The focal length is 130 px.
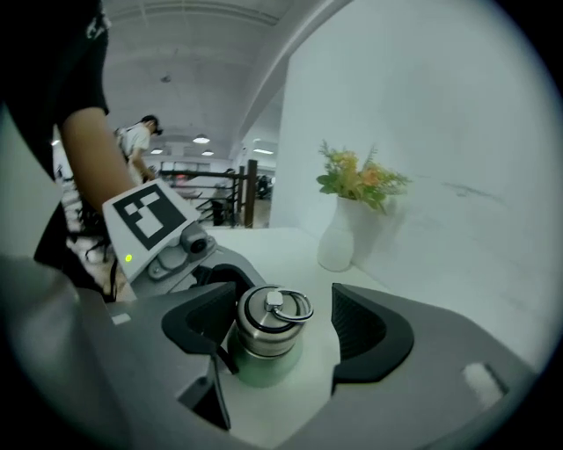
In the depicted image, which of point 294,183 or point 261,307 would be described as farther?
point 294,183

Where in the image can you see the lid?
(268, 319)

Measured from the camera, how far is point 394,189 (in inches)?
9.40

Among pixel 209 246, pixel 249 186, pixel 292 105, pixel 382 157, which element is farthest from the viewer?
pixel 249 186

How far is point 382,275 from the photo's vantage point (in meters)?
0.30

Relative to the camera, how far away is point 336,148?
44.0 cm

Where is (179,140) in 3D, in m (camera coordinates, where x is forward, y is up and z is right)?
(2.969, 2.381, -3.047)

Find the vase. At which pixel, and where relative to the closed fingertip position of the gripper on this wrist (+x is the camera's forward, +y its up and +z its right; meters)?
(339, 233), offset (0.222, 0.020, 0.153)

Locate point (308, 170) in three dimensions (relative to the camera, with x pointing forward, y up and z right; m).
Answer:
(0.596, 0.234, 0.119)

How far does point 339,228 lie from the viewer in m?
0.33

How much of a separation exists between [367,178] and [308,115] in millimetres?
559

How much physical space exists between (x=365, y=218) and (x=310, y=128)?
50.0cm

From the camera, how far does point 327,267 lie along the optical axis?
34.9cm

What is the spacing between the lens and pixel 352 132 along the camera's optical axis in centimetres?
36.9

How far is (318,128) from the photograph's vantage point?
0.52 metres

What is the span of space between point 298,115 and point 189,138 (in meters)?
4.14

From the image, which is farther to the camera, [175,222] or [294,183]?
[294,183]

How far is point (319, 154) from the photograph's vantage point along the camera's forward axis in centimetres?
52.3

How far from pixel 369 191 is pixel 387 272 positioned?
0.23 metres
